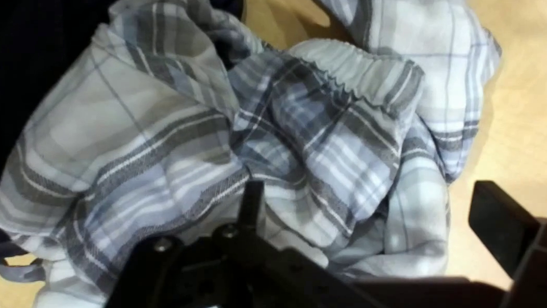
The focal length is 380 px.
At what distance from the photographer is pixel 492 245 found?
13.9cm

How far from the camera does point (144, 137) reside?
20.3 cm

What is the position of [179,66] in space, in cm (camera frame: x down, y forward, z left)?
(-4.8, 21.3, 5.1)

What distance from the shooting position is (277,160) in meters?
0.246

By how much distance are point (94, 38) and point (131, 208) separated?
0.090m

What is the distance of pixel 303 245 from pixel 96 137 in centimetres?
13.0

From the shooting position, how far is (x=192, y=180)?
0.212 m

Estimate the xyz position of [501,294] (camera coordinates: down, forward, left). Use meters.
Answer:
(0.033, 0.086, -0.054)

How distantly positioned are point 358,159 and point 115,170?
136 millimetres

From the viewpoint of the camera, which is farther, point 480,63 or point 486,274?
point 486,274

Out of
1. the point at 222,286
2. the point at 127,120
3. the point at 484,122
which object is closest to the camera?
the point at 222,286

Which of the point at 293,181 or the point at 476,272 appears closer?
the point at 293,181

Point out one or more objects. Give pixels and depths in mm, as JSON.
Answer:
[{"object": "pants", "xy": [337, 141], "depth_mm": 228}]

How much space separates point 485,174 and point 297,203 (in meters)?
0.181

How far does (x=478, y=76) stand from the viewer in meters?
0.245

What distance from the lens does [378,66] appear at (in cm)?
24.1

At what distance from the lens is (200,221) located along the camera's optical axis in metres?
0.215

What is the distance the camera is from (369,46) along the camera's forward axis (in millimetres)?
252
